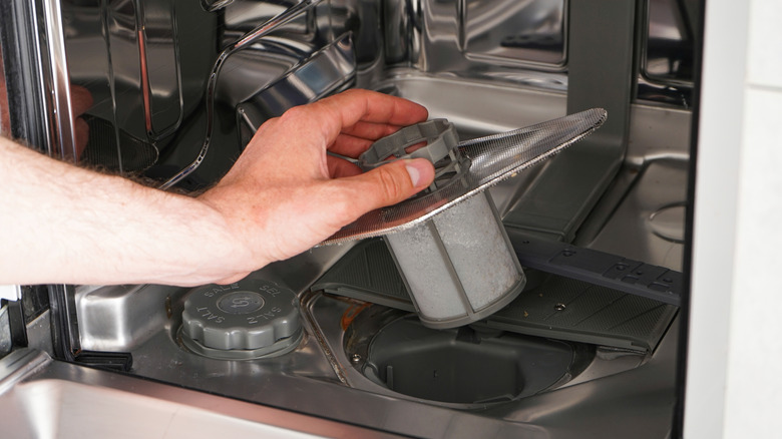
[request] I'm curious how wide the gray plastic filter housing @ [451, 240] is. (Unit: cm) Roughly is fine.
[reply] ~7cm
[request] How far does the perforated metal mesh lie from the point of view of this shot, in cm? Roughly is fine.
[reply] ~82cm
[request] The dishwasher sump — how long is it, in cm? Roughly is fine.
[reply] ~15cm
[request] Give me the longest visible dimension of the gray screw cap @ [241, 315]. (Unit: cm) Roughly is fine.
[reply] ~7cm
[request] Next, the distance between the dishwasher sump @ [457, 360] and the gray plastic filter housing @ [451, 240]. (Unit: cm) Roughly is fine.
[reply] ~12cm
